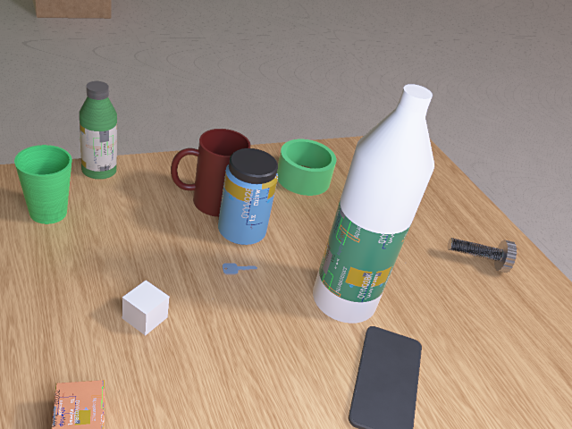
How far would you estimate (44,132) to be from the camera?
221.7 cm

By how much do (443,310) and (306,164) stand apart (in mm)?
351

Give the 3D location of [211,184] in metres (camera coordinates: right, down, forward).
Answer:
(-0.106, -0.042, 0.846)

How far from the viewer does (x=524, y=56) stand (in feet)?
12.256

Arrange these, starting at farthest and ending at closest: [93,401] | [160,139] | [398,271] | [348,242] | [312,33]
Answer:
1. [312,33]
2. [160,139]
3. [398,271]
4. [348,242]
5. [93,401]

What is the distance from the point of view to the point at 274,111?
8.690ft

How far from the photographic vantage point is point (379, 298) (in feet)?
2.505

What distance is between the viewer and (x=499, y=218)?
1010mm

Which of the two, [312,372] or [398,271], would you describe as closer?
[312,372]

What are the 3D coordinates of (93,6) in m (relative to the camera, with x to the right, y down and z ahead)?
(-0.969, -1.046, 3.002)

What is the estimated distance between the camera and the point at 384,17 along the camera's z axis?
3.828 m

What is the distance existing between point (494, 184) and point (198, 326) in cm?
205.7

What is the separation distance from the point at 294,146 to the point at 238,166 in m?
0.237

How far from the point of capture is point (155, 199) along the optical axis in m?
0.886

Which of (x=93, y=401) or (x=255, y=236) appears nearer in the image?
(x=93, y=401)

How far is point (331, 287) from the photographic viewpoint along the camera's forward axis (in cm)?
74.5

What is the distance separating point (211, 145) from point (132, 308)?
0.293 meters
